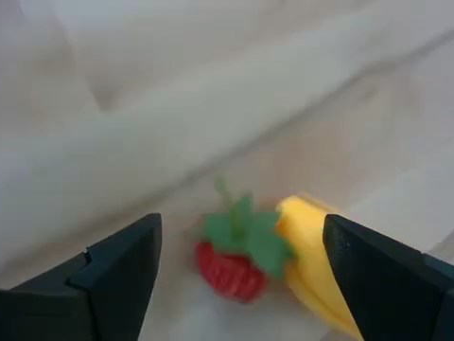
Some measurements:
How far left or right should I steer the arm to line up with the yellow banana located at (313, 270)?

About 0.026m to the right, I think.

